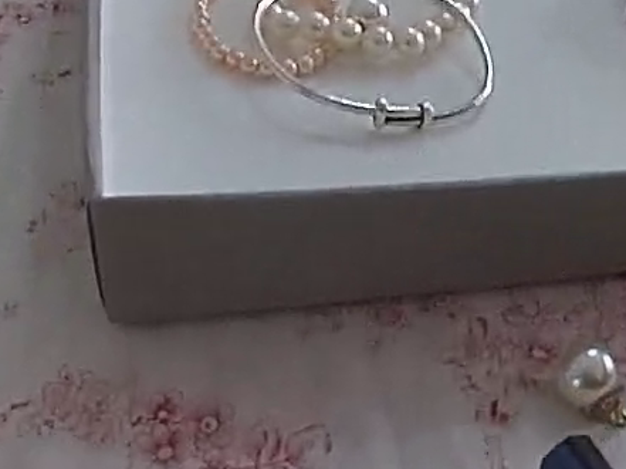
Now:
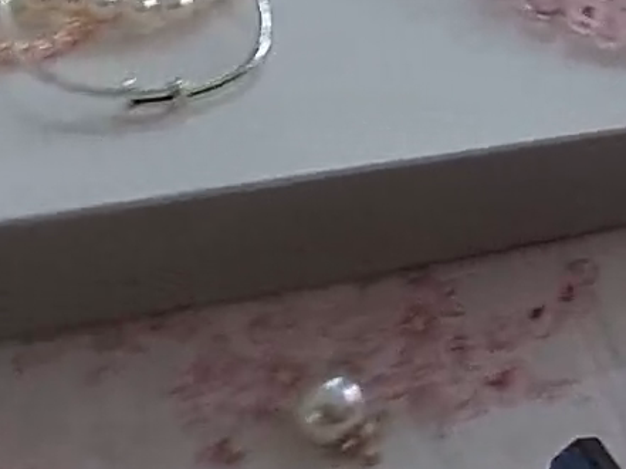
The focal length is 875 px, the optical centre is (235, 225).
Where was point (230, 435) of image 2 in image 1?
[499, 398]
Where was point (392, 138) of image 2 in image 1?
[602, 169]
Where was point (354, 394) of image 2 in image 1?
[609, 364]
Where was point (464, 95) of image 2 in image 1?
out of view
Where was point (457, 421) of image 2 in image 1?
out of view
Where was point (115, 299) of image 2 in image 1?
[401, 277]
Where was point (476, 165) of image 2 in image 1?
out of view
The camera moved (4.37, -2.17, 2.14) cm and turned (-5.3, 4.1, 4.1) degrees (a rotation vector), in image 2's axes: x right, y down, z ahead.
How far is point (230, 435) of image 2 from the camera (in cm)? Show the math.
In image 1: (499, 398)
Lens distortion: too large to triangulate
Depth by eye ≈ 15.3 cm
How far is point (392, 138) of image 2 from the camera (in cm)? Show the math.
In image 1: (602, 169)
Lens distortion: too large to triangulate
Depth by eye ≈ 20.2 cm
